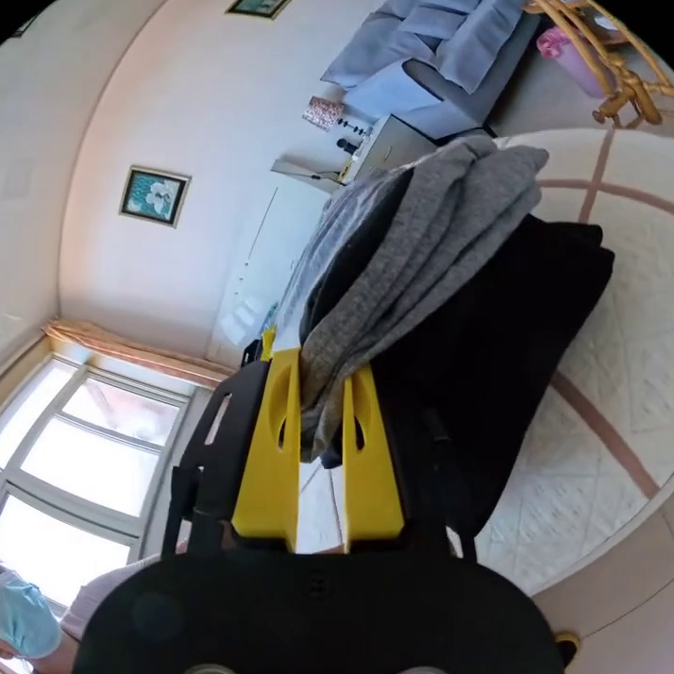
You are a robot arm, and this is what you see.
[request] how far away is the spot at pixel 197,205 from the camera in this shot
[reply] It's about 64.5in away.
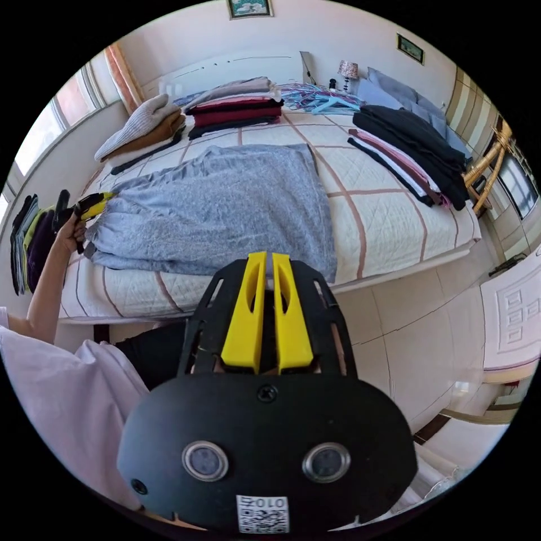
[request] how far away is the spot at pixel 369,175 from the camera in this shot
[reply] It's about 10.3in away.
